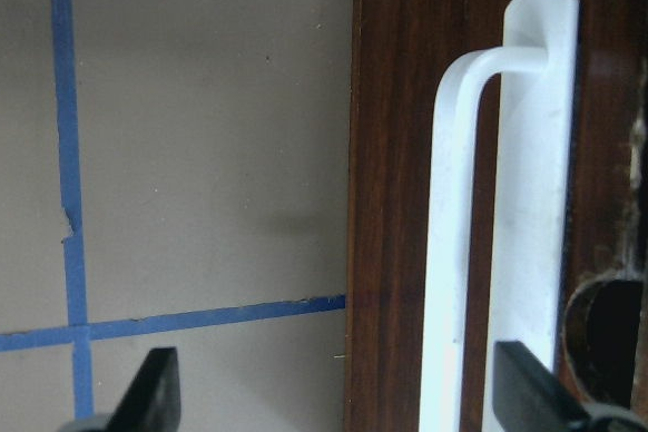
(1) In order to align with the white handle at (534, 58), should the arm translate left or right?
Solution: For the white handle at (534, 58), it's right.
